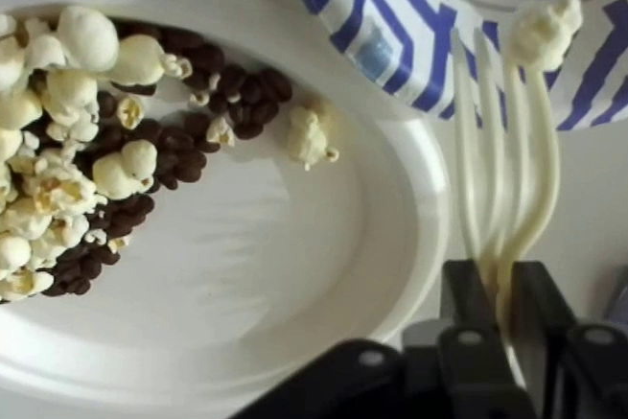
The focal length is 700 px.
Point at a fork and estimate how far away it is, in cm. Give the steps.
Pixel: (513, 171)
Endpoints: (457, 185), (559, 182)
Apparent size = √((559 - 457)² + (185 - 182)²) = 102 px
True size ≈ 2.4 cm
Distance = focal length × true size / apparent size = 700 × 2.4 / 102 = 16.5 cm
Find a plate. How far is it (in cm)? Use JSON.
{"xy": [283, 257], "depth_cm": 29.1}
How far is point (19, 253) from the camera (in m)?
0.240
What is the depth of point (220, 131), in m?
0.233
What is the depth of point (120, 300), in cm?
29.7
